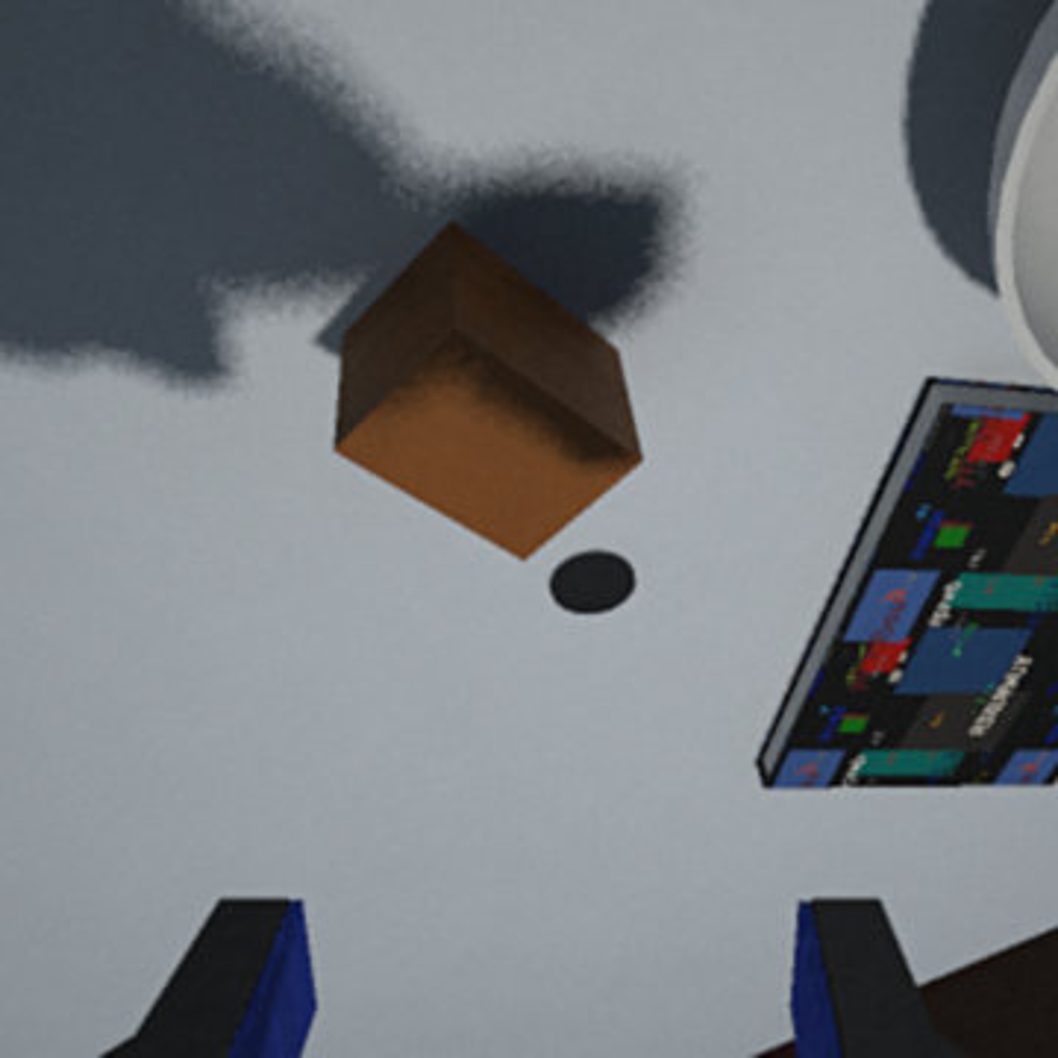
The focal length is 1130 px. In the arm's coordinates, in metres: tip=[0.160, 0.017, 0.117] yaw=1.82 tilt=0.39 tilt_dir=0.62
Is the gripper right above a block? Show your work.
Block: at (483, 398)
Where the gripper would land: (504, 427)
Offset right in the picture ≈ -0.003 m
Offset up in the picture ≈ 0.007 m
Picture right, in the arm's axes = (cos(yaw), sin(yaw)) = (cos(1.82), sin(1.82)) = (-0.247, 0.969)
Picture up, in the arm's axes = (-sin(yaw), cos(yaw)) = (-0.969, -0.247)
Move = offset right × picture right + offset up × picture up = -0.003 × (-0.247, 0.969) + 0.007 × (-0.969, -0.247) = (-0.006, -0.005) m
New position = tip + move = (0.160, 0.017) + (-0.006, -0.005) = (0.154, 0.012) m
Length of the move = √((-0.006)² + (-0.005)²) = 0.008 m
Lined up (within 0.02 m)? 0.008 < 0.02, so yes
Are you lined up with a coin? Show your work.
Coin: at (592, 583)
Where the gripper would land: (504, 427)
Offset right in the picture ≈ 0.021 m
Offset up in the picture ≈ -0.089 m
Picture right, in the arm's axes = (cos(yaw), sin(yaw)) = (cos(1.82), sin(1.82)) = (-0.247, 0.969)
Picture up, in the arm's axes = (-sin(yaw), cos(yaw)) = (-0.969, -0.247)
Move = offset right × picture right + offset up × picture up = 0.021 × (-0.247, 0.969) + (-0.089) × (-0.969, -0.247) = (0.081, 0.042) m
New position = tip + move = (0.160, 0.017) + (0.081, 0.042) = (0.241, 0.059) m
Length of the move = √(0.081² + 0.042²) = 0.091 m
Lined up (within 0.02 m)? 0.091 ≥ 0.02, so no
